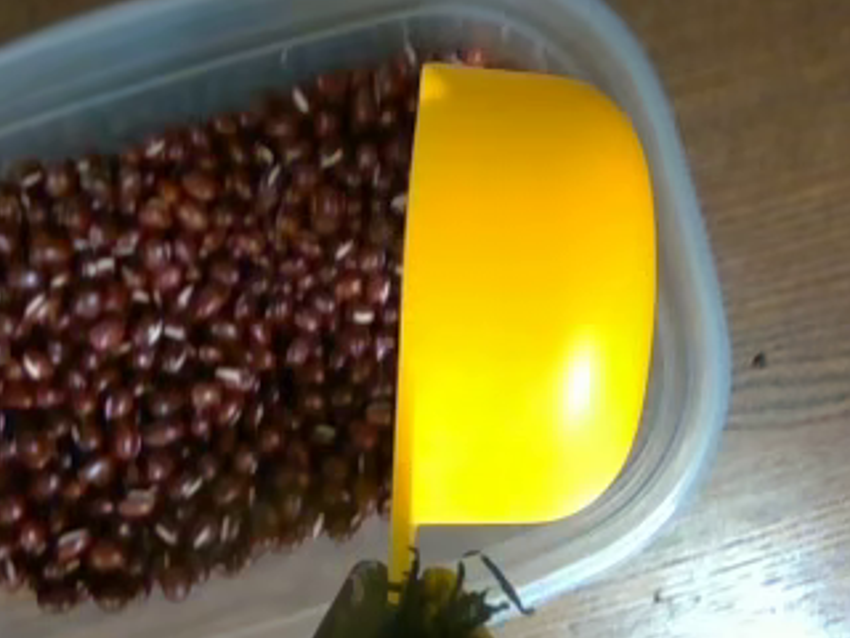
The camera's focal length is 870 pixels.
Operator: Report the longest visible dimension of the yellow scoop at column 529, row 253. Measure in inches.
Robot: approximately 2.2 inches
Operator: The yellow scoop at column 529, row 253 is how far from the camera (inches)?
Robot: approximately 3.7 inches
Operator: Is the breadth of the yellow scoop at column 529, row 253 smaller than 2.8 inches? (yes/no)
Robot: yes
